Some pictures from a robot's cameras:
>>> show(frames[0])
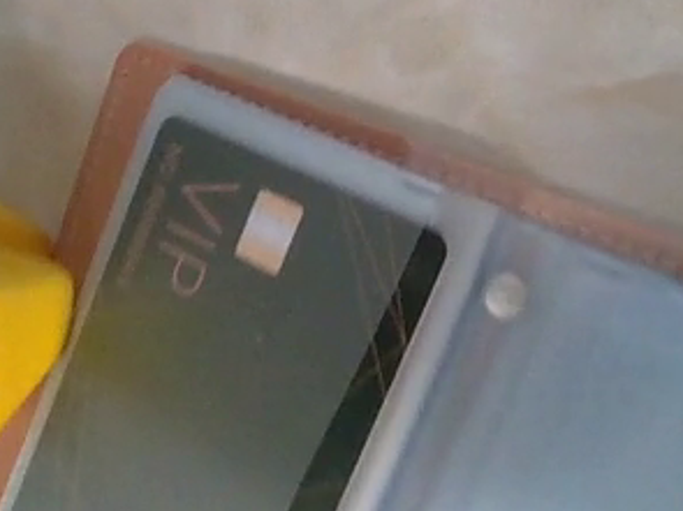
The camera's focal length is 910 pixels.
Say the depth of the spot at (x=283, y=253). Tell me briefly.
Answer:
About 139 millimeters from the camera.
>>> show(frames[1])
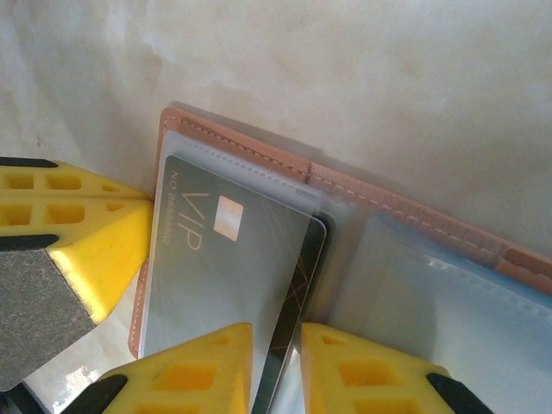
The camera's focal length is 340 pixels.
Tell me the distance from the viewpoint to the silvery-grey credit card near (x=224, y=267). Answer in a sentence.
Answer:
That's 98 millimeters.
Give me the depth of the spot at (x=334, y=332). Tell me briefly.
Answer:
Close to 82 millimeters.
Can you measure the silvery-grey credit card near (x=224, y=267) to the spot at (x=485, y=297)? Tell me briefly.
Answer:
Approximately 64 millimeters.
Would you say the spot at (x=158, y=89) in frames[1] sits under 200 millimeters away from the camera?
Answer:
yes
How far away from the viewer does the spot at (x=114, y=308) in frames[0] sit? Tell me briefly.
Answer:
About 152 millimeters from the camera.
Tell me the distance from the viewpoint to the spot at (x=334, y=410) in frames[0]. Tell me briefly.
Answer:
134 millimeters.
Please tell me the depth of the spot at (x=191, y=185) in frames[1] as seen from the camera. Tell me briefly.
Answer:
About 99 millimeters.
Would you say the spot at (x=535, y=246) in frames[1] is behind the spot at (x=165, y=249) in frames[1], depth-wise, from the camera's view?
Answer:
no
